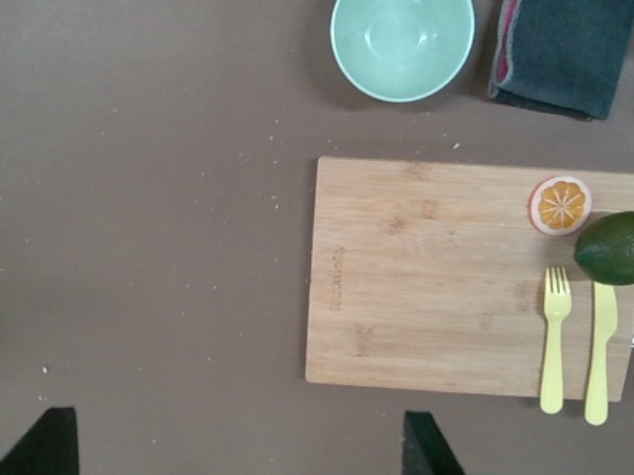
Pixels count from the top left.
Quick one: depth of the green bowl at (403, 29) in m? Digits only.
Answer:
0.497
Any idea how far the fork at (553, 335) is from the avocado at (629, 247) in m? Digits only.
Answer:
0.123
How far off is the avocado at (629, 247) from whoever took this picture in m? Digits only.
Answer:
0.490
How far do you reckon point (286, 395) is from the green bowl at (403, 29) in m? Digits only.
Answer:
0.393
